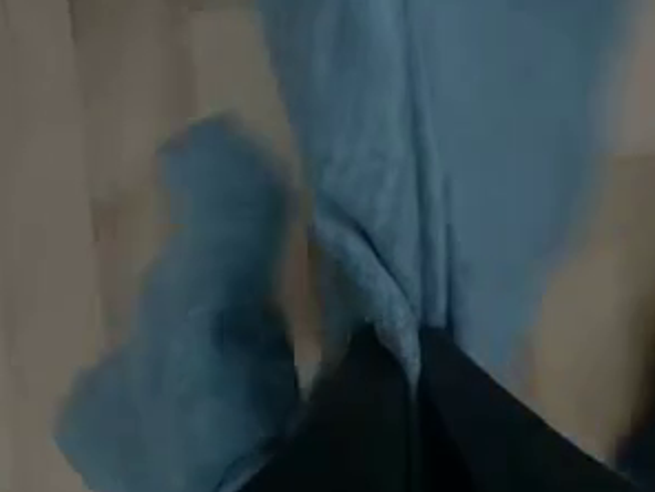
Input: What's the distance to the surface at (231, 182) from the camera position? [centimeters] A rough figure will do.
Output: 31 centimeters.
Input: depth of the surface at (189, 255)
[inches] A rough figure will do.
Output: 12 inches.
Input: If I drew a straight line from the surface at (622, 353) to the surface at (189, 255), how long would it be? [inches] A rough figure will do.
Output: 8 inches.
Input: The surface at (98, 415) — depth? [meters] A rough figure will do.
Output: 0.32 meters.
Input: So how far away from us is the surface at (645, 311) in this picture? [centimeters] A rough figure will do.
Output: 32 centimeters.
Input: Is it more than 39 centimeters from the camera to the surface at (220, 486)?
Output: No.
